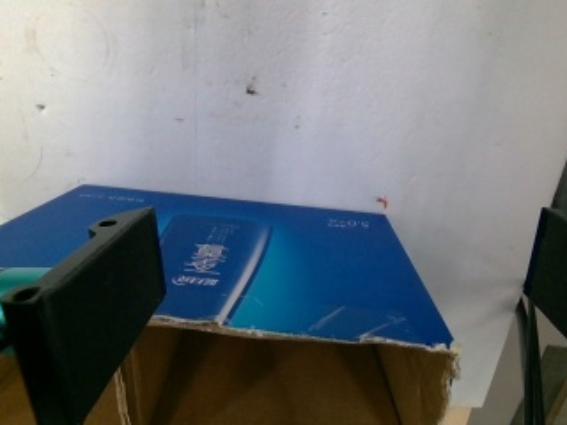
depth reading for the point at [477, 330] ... 35.1 centimeters
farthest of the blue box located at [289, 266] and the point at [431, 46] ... the point at [431, 46]
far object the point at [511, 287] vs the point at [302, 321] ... the point at [511, 287]
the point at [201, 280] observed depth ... 19.4 centimeters
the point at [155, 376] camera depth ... 23.4 centimeters
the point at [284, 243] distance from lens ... 24.4 centimeters
